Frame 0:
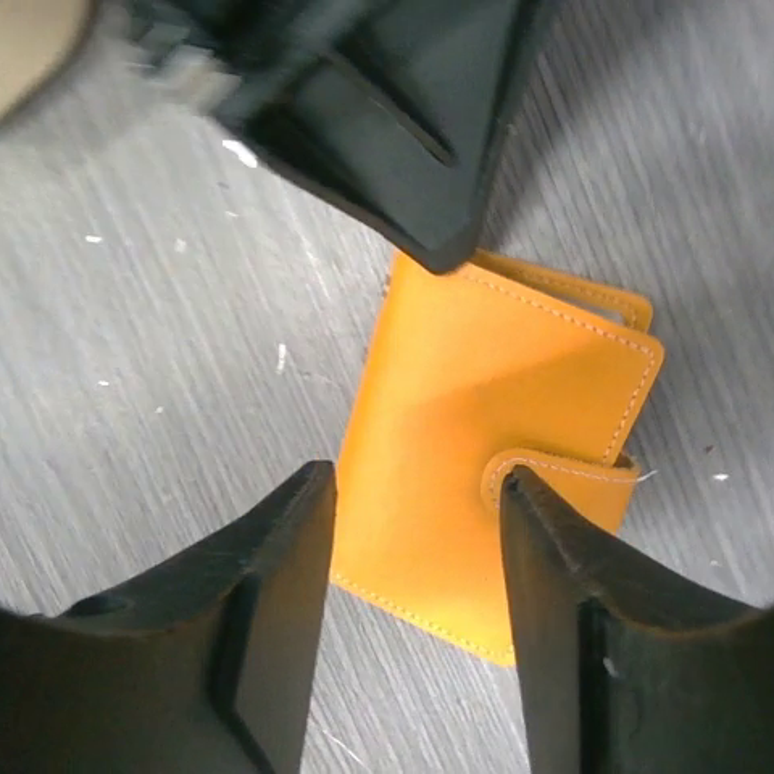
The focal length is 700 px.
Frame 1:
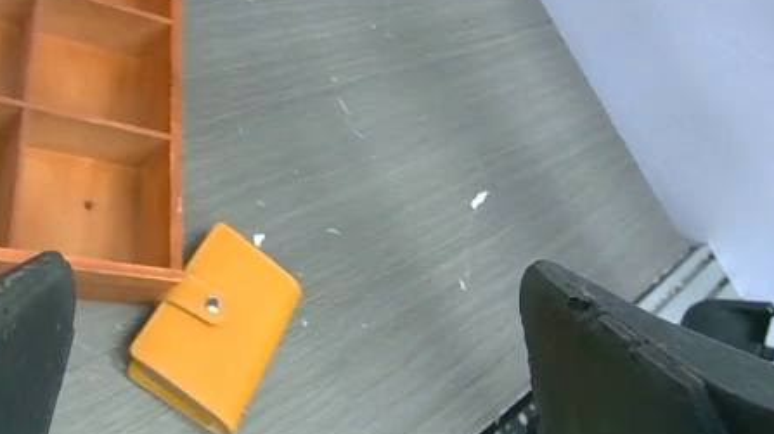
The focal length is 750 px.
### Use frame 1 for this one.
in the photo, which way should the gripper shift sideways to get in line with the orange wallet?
left

